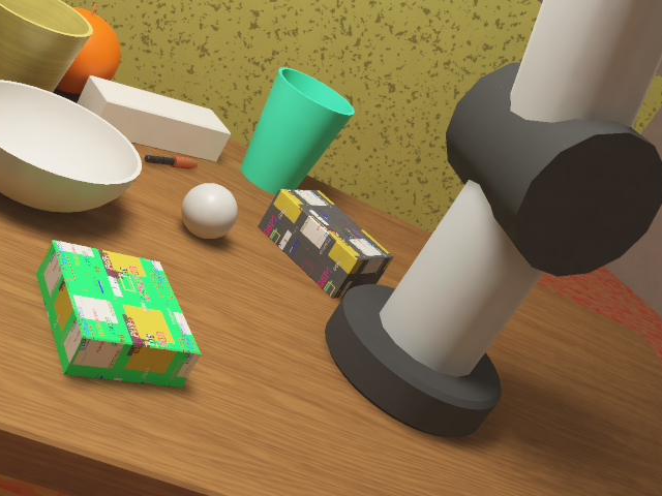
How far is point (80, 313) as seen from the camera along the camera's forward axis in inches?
18.27

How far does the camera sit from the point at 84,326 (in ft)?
1.499

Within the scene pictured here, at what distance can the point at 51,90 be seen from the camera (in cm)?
68.0

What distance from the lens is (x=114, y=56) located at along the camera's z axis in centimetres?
75.5

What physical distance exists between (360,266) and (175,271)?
6.28 inches

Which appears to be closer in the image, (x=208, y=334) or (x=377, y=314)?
(x=208, y=334)

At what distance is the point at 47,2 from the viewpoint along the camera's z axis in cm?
69.7

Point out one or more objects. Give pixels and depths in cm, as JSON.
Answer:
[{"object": "plug", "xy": [173, 161], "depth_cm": 75.0}, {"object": "cup", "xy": [28, 40], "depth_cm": 63.2}, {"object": "box", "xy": [115, 316], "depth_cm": 47.8}]

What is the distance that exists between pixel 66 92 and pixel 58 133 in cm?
14.6

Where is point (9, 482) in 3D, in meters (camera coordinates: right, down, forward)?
(-0.433, 0.316, 1.178)

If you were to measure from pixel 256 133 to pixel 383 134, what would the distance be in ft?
1.406

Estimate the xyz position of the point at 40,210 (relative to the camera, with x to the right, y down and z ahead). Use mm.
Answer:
(-194, -25, 585)

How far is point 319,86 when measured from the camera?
33.29 inches

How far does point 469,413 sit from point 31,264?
304 millimetres

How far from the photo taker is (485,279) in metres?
0.578

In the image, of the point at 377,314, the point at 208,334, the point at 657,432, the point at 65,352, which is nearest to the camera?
the point at 65,352

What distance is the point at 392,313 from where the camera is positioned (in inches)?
24.32

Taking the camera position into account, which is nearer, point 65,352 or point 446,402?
point 65,352
